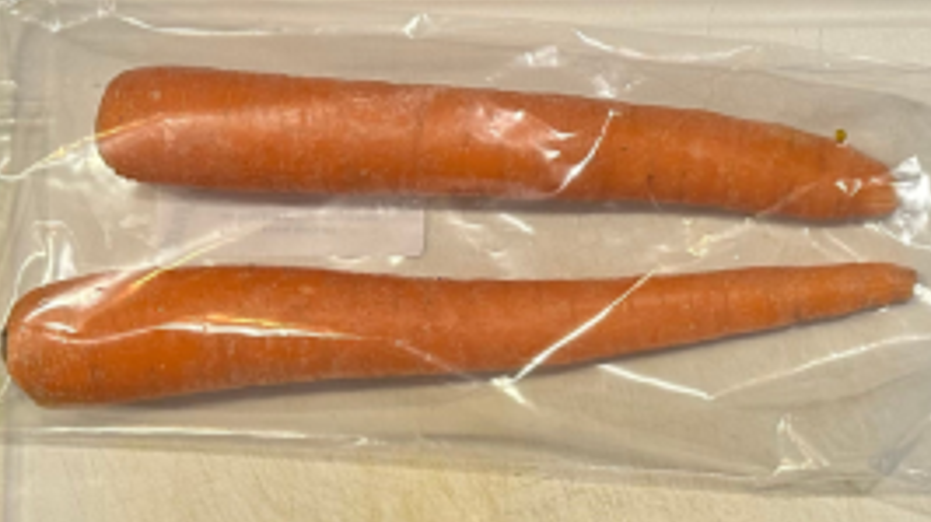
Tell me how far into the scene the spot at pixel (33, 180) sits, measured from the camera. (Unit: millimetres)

approximately 368 mm

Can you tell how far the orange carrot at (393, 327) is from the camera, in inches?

approximately 14.1 in

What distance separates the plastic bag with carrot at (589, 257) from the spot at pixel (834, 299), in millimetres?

approximately 52 mm

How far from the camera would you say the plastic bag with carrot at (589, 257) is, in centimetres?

approximately 36.8 cm

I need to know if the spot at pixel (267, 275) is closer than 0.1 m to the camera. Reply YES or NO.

NO

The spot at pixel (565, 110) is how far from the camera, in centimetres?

approximately 36.0 cm

